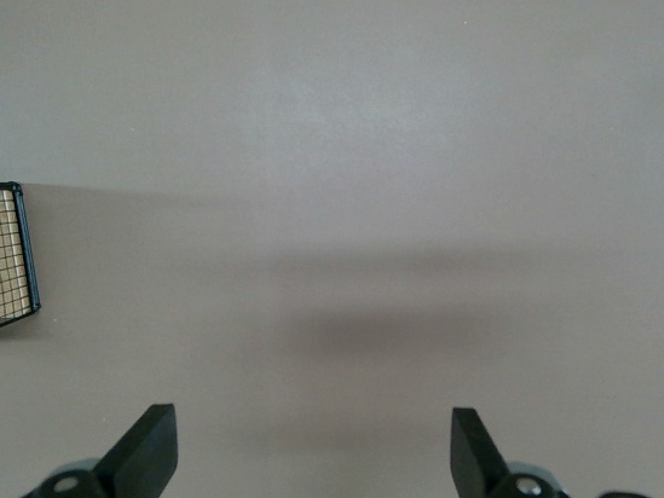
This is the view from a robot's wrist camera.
Q1. So how far away from us is point (x=560, y=445) in this picture? (in mm) Digits only.
A1. 564

Q2. what is distance of point (x=244, y=265) to the camera
(in mm) Digits only.
A2. 557

Q3. Tell me how much more distant point (x=361, y=480) is than point (x=263, y=0). (in mm) Digits only.
A3. 79

Q4. Judging from the image, how far is point (x=244, y=265) from point (x=612, y=469)? (in mm) Digits only.
A4. 519

Q5. In this photo, does point (x=612, y=469) lie less than 1400mm from the point the shot was taken from? Answer yes or no.
A5. Yes.

Q6. Can you tell how far point (x=249, y=47) is from the camera? (in mm) Digits only.
A6. 520

Q7. Tell me if point (x=404, y=214) is beyond 400mm from the camera. Answer yes or no.
A7. Yes.

